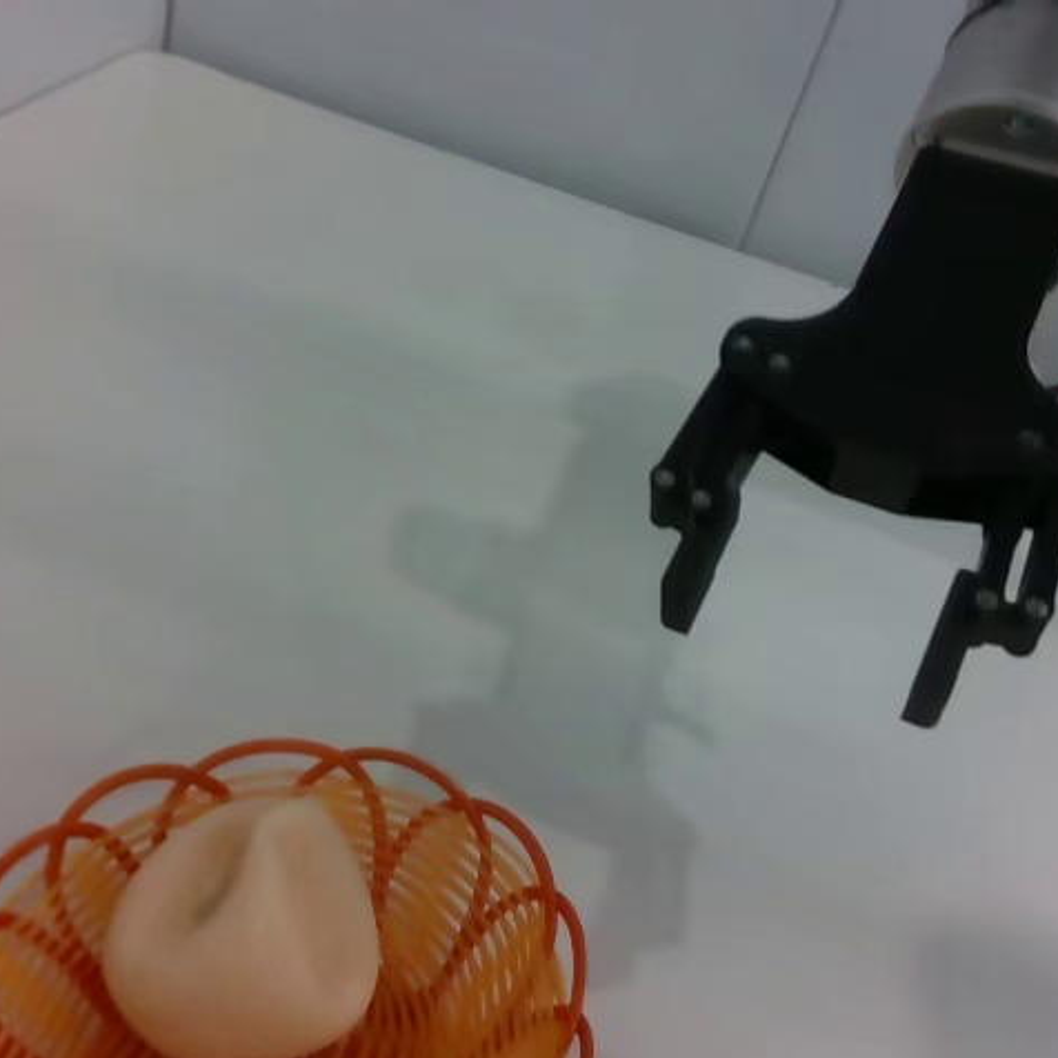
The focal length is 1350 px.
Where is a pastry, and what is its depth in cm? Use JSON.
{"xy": [243, 936], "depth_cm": 28.1}
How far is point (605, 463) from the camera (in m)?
0.585
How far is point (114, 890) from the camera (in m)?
0.307
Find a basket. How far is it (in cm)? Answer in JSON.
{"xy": [505, 945], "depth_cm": 32.4}
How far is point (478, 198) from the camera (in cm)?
79.5
